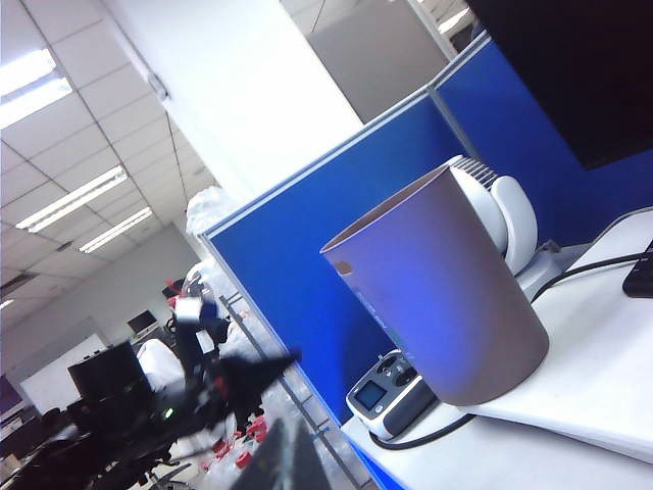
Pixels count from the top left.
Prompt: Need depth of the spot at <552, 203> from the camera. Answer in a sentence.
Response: The z-distance from the camera to the spot at <552, 203> is 0.94 m.

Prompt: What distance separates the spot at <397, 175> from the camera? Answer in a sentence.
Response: From the viewpoint of this photo, the spot at <397, 175> is 0.98 m away.

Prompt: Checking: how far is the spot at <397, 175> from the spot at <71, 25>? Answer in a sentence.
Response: The direct distance between the spot at <397, 175> and the spot at <71, 25> works out to 2.67 m.

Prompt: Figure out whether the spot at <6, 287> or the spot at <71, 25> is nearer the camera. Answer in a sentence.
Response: Of the spot at <6, 287> and the spot at <71, 25>, the one nearer the lens is the spot at <71, 25>.

